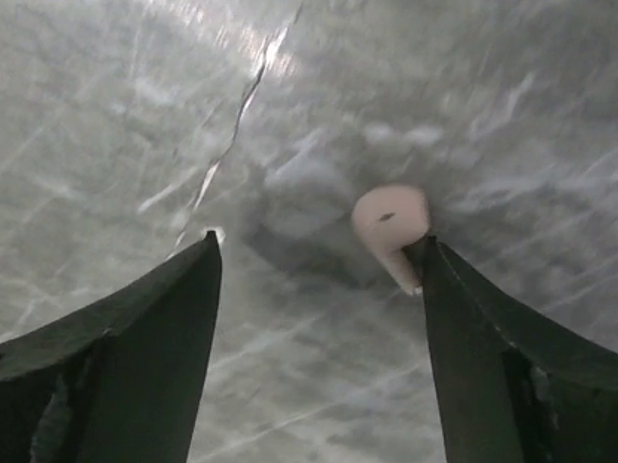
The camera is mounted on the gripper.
farther from camera (pixel (93, 280) vs pixel (346, 20)) - pixel (93, 280)
camera range to pixel (300, 302) - 6.7 inches
pixel (396, 23) vs pixel (295, 355) nearer - pixel (396, 23)
depth to pixel (517, 84) - 5.0 inches
pixel (241, 72) depth estimate - 5.6 inches
